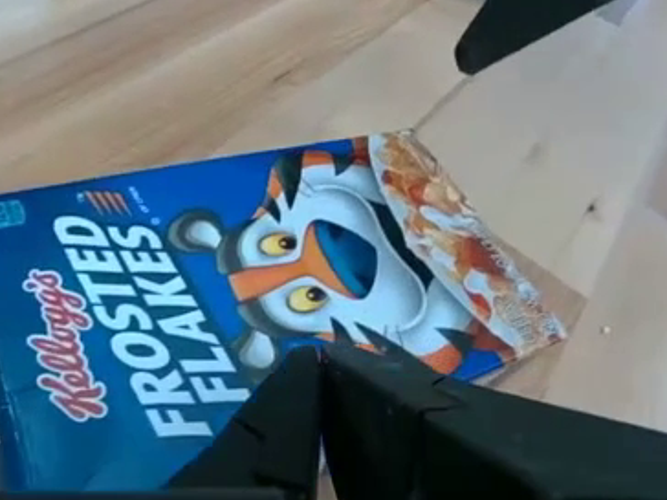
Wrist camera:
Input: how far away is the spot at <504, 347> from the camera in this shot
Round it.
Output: About 14 cm from the camera.
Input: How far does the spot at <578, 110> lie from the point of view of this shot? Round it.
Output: Roughly 31 cm from the viewpoint.
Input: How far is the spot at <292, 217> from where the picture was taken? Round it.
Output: The depth is 14 cm.
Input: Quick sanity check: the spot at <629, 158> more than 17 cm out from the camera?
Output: Yes.
